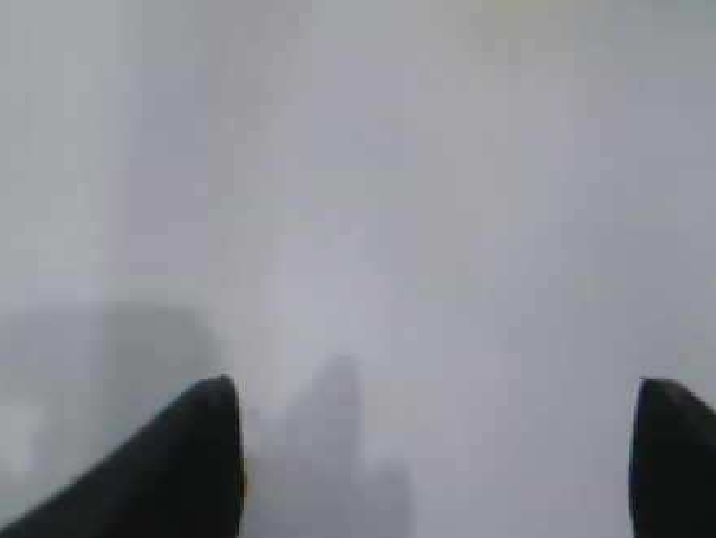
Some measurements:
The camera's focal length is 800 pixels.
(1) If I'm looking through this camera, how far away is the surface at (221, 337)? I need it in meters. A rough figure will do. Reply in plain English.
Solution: The surface at (221, 337) appears at a camera distance of 0.31m.
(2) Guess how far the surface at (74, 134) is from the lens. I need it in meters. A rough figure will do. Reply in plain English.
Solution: The surface at (74, 134) is at a depth of 0.35m.
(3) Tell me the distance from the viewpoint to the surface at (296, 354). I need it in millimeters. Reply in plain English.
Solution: The distance from the camera to the surface at (296, 354) is 309mm.
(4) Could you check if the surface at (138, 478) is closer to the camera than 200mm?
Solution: yes
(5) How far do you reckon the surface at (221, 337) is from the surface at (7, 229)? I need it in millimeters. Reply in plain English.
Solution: The distance separating the surface at (221, 337) and the surface at (7, 229) is roughly 98mm.
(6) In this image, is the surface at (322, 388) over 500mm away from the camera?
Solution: no
